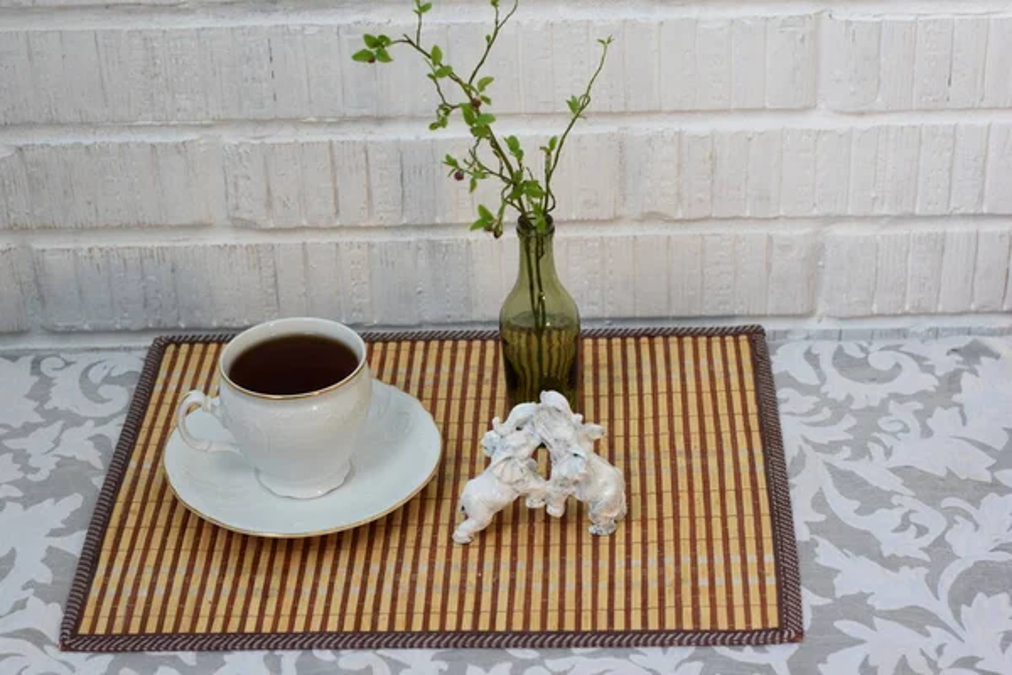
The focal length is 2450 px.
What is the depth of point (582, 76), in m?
1.577
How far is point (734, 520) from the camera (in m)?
1.461
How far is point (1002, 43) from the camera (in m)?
1.561
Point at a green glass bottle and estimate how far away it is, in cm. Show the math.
Pixel: (540, 324)
Edge pixels: (533, 225), (538, 397)
Apparent span = √((538 − 533)² + (397 − 225)²) = 172 px
Physical span ≈ 10.7 cm
Distance from the camera = focal length × physical span / apparent span = 2450 × 10.7 / 172 = 152.4 cm
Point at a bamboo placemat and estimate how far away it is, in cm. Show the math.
Pixel: (511, 566)
Edge pixels: (81, 561), (785, 485)
Apparent span = √((785 − 81)² + (561 − 485)²) = 708 px
Physical span ≈ 41.9 cm
Distance from the camera = focal length × physical span / apparent span = 2450 × 41.9 / 708 = 145.0 cm
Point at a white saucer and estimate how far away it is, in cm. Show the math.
Pixel: (346, 507)
Edge pixels: (177, 496), (441, 453)
Apparent span = √((441 − 177)² + (496 − 453)²) = 267 px
Physical span ≈ 16.2 cm
Distance from the camera = focal length × physical span / apparent span = 2450 × 16.2 / 267 = 148.7 cm
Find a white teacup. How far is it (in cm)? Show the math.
Pixel: (289, 421)
Edge pixels: (177, 426), (368, 409)
Apparent span = √((368 − 177)² + (426 − 409)²) = 192 px
Physical span ≈ 11.3 cm
Distance from the camera = focal length × physical span / apparent span = 2450 × 11.3 / 192 = 144.2 cm
